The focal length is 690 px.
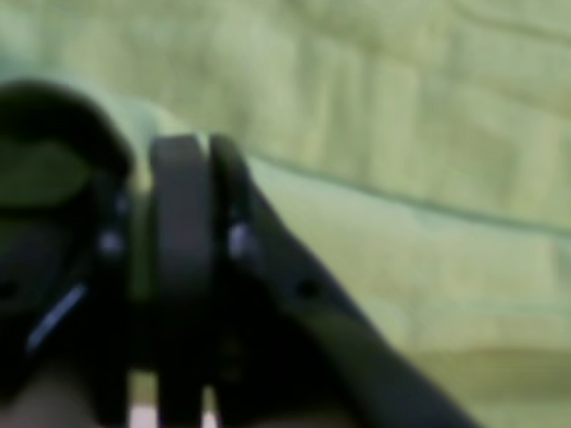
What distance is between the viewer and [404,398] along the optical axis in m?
0.070

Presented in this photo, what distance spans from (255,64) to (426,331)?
8.2cm

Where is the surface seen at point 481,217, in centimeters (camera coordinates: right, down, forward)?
(5.1, 0.1, 19.7)

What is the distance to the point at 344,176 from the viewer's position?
182 millimetres

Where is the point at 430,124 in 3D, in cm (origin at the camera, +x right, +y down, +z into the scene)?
(3.6, -2.3, 19.1)

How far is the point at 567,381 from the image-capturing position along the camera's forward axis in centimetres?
20.6

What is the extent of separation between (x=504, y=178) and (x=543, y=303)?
0.118 ft

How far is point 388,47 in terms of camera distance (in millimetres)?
186

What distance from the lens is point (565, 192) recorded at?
0.207 meters

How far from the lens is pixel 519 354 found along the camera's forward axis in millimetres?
200

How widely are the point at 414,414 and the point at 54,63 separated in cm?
11.8

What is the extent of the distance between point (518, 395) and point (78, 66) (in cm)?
14.5

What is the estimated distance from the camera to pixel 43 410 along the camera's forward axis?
8.2cm

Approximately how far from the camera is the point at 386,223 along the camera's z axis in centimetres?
18.6

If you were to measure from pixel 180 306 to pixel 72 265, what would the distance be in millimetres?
16

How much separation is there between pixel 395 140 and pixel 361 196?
0.018 m

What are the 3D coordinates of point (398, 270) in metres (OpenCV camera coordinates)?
(0.028, 0.015, 0.187)

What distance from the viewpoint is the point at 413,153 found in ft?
0.621
